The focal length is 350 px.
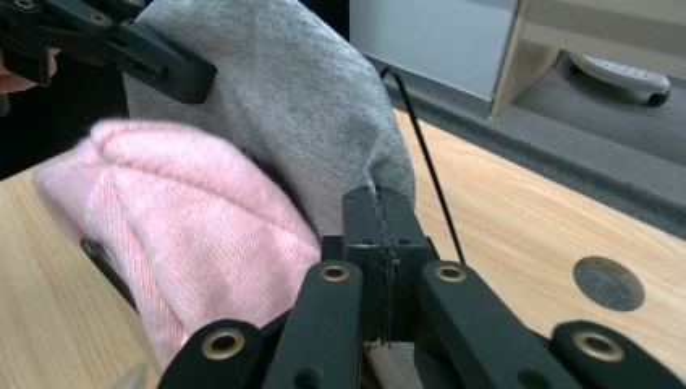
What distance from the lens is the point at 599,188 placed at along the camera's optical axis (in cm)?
111.3

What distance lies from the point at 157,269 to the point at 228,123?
0.270ft

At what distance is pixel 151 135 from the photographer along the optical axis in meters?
0.121

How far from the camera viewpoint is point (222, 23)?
144mm

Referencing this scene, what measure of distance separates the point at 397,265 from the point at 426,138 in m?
0.367

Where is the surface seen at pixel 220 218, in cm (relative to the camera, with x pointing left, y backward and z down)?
(4.2, -12.1, 0.8)

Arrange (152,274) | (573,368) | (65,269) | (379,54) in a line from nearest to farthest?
(573,368), (152,274), (65,269), (379,54)

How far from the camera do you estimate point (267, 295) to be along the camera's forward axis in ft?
0.406

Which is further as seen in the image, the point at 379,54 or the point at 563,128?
the point at 379,54

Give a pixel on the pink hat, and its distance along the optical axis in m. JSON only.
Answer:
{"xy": [170, 235], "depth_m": 0.114}

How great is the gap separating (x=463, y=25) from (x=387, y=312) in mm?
1418

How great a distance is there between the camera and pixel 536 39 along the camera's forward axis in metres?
1.160

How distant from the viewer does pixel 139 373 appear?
0.831ft

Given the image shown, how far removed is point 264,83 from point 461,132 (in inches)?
52.31

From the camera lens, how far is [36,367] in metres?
0.265

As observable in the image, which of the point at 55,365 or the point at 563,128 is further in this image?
the point at 563,128

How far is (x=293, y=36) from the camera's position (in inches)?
4.33

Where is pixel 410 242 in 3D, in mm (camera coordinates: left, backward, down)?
(-15, -78, 11)
